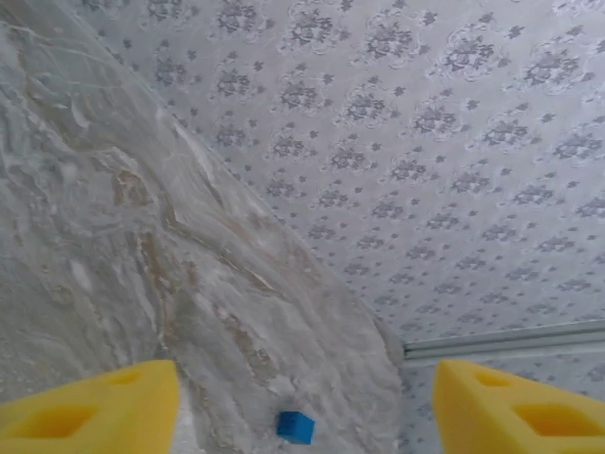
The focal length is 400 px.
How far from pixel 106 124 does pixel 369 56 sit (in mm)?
318

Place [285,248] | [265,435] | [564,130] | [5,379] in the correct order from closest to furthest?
[5,379] → [564,130] → [265,435] → [285,248]

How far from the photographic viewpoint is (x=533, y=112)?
1.545 feet

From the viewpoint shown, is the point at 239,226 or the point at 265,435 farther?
the point at 239,226

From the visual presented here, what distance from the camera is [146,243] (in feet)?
1.55

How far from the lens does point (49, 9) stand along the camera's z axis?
45.6cm

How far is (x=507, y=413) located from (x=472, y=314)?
811mm

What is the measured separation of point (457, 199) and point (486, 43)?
22.9 centimetres

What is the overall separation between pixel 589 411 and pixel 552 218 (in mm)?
603

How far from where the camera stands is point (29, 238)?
1.229 feet

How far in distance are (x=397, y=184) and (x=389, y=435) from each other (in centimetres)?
49.6

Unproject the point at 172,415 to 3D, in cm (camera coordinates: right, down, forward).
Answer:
(-3.0, 4.3, 9.1)

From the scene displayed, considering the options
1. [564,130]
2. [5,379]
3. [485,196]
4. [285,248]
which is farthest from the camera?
[285,248]

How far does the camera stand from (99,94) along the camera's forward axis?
1.561 ft

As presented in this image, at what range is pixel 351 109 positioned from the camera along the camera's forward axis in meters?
0.52

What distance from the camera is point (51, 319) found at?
371mm

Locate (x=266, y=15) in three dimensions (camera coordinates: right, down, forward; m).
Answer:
(-0.041, -0.236, 0.449)

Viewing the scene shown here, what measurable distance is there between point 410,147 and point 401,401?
0.56 metres

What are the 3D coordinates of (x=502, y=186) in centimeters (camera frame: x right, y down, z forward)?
(27.8, -5.6, 55.7)

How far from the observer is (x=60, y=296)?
382mm

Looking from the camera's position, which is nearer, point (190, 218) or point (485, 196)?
point (190, 218)

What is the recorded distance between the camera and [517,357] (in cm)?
80.6

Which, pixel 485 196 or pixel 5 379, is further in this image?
pixel 485 196
